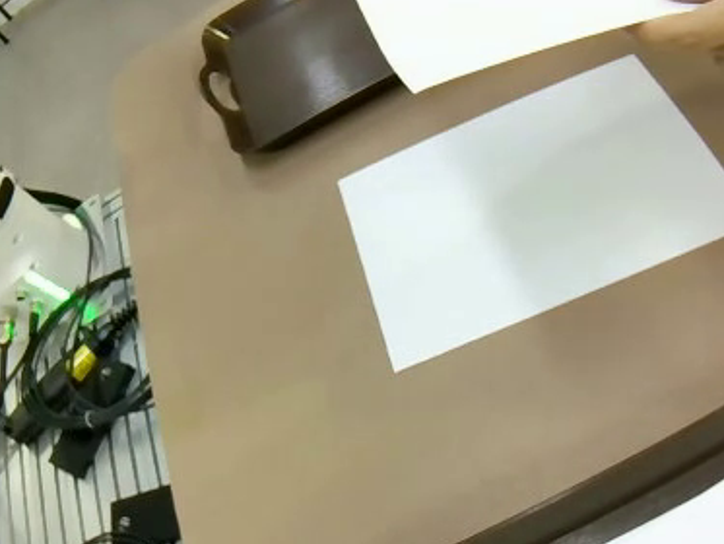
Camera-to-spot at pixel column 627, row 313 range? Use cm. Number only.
46.5
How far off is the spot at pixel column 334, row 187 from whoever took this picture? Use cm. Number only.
64.1
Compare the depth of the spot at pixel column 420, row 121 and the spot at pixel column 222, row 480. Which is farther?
spot at pixel column 420, row 121
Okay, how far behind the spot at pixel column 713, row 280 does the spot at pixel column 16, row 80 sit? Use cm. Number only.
285.0
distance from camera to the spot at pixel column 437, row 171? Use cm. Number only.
60.1
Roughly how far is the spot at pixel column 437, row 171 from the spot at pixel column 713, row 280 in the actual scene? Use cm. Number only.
25.0
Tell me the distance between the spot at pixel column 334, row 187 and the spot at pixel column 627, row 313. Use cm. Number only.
29.2
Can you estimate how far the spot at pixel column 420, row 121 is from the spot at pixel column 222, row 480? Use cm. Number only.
36.3
